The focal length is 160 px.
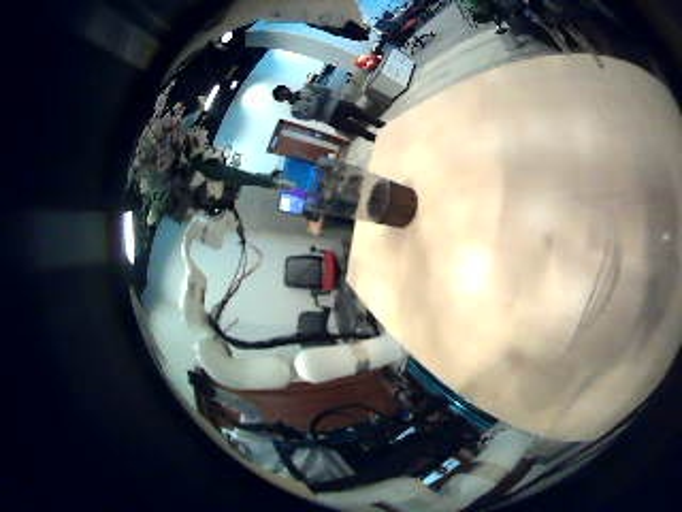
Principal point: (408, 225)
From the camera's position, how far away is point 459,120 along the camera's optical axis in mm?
341

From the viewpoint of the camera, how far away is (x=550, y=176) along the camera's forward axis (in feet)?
0.610

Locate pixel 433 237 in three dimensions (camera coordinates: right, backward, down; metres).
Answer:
(0.056, -0.355, 0.027)

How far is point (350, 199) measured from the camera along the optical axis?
12.06 inches

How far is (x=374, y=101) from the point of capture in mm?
2365

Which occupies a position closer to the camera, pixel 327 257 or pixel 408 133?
pixel 408 133

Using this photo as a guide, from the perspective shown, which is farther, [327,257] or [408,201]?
[327,257]

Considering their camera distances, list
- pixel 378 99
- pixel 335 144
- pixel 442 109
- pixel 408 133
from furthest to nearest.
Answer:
1. pixel 335 144
2. pixel 378 99
3. pixel 408 133
4. pixel 442 109

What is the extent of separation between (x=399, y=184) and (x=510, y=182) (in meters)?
0.258

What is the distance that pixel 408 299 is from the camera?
0.385 m

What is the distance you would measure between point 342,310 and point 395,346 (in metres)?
1.124

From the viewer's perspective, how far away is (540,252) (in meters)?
0.189

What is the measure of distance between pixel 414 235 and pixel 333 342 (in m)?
1.556

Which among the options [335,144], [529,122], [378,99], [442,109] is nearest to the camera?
[529,122]

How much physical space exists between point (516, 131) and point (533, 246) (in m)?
0.208

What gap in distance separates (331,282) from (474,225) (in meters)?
1.846

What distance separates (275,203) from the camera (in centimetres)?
213.6

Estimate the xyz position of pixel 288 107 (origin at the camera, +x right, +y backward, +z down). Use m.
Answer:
(-2.961, -2.709, -2.903)

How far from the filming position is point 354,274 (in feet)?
2.168

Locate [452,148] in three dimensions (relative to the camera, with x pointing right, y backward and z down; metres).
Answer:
(0.103, -0.346, -0.182)

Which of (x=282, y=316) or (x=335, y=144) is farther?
(x=335, y=144)

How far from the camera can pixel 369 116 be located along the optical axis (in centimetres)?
173.9

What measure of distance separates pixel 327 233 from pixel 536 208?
2913 millimetres
